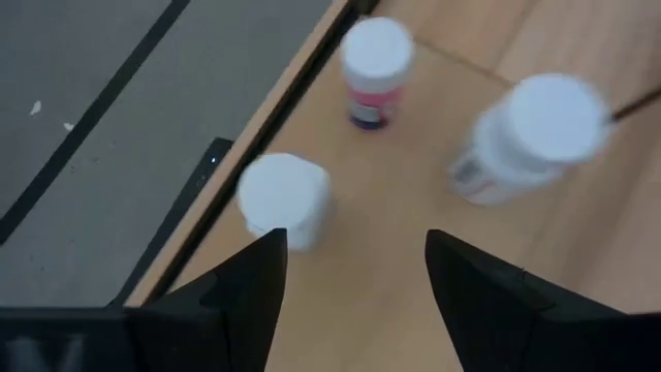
Quick one: gripper-relative move to the white cap at 377,41, all three components?
(A) right: 1 cm, down: 7 cm, forward: 10 cm
(B) right: 1 cm, up: 7 cm, forward: 10 cm
B
